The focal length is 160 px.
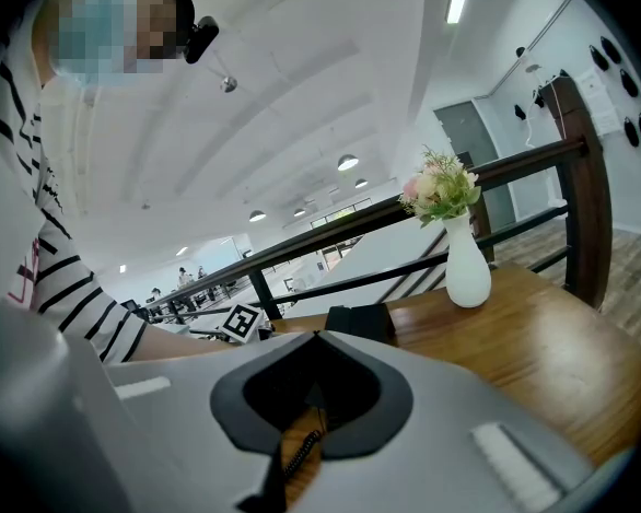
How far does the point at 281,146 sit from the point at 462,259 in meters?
4.466

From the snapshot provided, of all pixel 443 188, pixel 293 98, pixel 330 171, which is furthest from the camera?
pixel 330 171

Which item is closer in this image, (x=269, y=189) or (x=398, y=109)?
(x=398, y=109)

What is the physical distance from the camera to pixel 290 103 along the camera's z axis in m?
2.497

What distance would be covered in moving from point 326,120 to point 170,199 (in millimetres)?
4568

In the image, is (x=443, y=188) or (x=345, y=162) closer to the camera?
(x=443, y=188)

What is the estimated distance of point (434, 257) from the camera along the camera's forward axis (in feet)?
1.572

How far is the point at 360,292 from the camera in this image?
2.052m

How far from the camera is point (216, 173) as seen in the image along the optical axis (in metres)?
3.544

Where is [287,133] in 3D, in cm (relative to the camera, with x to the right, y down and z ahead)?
(-76.4, -283.5, 327.4)

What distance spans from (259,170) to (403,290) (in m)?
4.507

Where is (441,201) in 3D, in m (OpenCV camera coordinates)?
(0.218, -0.098, 0.254)

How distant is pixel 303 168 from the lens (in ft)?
15.427

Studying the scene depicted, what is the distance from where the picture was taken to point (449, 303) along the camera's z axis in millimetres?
352

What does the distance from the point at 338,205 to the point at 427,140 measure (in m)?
3.623

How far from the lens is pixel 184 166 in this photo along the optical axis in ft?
9.325

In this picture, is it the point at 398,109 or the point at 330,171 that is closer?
the point at 398,109

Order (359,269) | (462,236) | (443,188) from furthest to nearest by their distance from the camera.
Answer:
1. (359,269)
2. (462,236)
3. (443,188)

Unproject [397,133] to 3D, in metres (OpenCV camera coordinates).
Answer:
(1.596, -2.510, 2.771)

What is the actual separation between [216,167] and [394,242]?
4.263 m

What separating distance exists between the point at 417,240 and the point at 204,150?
429.0 centimetres

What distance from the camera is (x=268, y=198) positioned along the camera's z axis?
16.891ft

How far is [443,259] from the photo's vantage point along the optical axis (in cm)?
46.6
